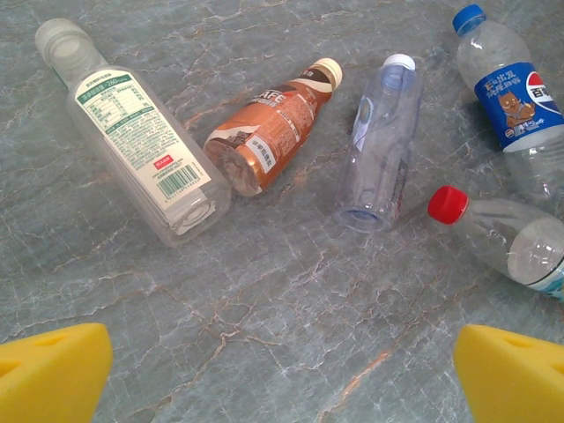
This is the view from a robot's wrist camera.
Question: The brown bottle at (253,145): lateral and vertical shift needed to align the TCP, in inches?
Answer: Left: 0.8 inches; up: 0.2 inches

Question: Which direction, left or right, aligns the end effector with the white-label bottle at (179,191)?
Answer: Left

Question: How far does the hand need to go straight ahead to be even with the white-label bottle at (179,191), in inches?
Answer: 5.4 inches

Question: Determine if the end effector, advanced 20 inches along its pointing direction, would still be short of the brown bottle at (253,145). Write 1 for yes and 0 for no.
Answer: 0

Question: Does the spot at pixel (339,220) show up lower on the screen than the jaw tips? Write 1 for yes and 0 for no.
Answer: 0

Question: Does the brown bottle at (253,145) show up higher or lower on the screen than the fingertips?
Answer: Higher

